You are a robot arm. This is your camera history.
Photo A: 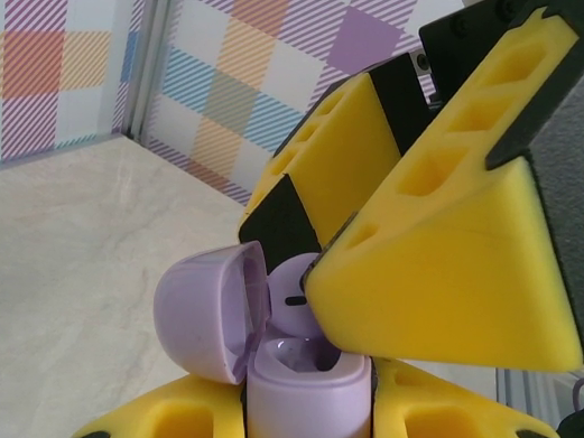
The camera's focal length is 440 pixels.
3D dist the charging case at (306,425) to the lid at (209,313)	2.1 cm
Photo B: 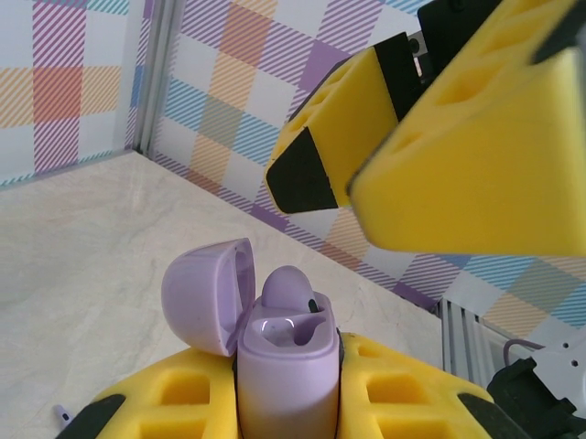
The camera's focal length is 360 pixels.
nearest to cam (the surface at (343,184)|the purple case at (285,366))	The purple case at (285,366)
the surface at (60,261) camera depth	46.2 cm
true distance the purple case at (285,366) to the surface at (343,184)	7.6 cm
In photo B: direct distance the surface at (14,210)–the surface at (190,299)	57.6 cm
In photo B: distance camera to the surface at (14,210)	50.7 cm
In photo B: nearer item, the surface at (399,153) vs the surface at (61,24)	The surface at (399,153)
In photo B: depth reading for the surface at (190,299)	6.7 cm
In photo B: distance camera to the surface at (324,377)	6.3 cm
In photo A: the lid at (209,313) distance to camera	6.5 cm
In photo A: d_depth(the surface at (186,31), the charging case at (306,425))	68.8 cm
